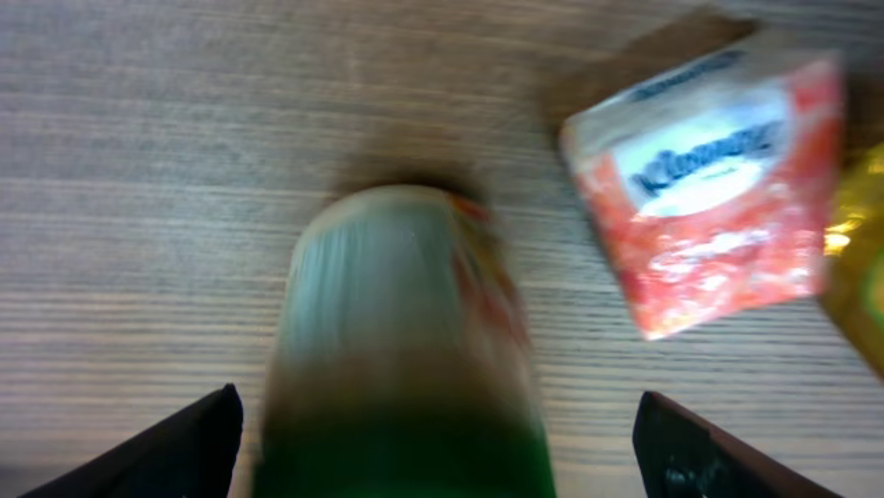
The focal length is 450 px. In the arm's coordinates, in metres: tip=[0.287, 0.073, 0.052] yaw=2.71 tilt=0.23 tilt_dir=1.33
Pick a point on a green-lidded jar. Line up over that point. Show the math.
Green-lidded jar: at (401, 262)
Where the gripper would land: (429, 234)
Gap right in the picture ≈ -0.006 m
Gap up in the picture ≈ 0.021 m (measured in the arm's xy plane; from this camera angle, the point appears below the landing spot)
Picture right, in the arm's axes = (cos(yaw), sin(yaw)) = (cos(2.71), sin(2.71)) = (-0.908, 0.418)
Picture up, in the arm's axes = (-sin(yaw), cos(yaw)) = (-0.418, -0.908)
Move = gap right × picture right + gap up × picture up = -0.006 × (-0.908, 0.418) + 0.021 × (-0.418, -0.908) = (-0.003, -0.022) m
Target = tip + move = (0.287, 0.073) + (-0.003, -0.022) = (0.284, 0.051) m
Length of the move = √((-0.003)² + (-0.022)²) = 0.022 m
Lined up before moving (within 0.02 m)? 0.022 ≥ 0.02, so no
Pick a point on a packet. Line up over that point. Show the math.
Packet: at (700, 154)
Where the gripper would land: (429, 234)
Gap right in the picture ≈ 0.060 m
Gap up in the picture ≈ 0.043 m
Picture right, in the arm's axes = (cos(yaw), sin(yaw)) = (cos(2.71), sin(2.71)) = (-0.908, 0.418)
Picture up, in the arm's axes = (-sin(yaw), cos(yaw)) = (-0.418, -0.908)
Move = gap right × picture right + gap up × picture up = 0.060 × (-0.908, 0.418) + 0.043 × (-0.418, -0.908) = (-0.072, -0.014) m
Target = tip + move = (0.287, 0.073) + (-0.072, -0.014) = (0.215, 0.059) m
Length of the move = √((-0.072)² + (-0.014)²) = 0.073 m
Lined up before moving (within 0.02 m)? 0.073 ≥ 0.02, so no
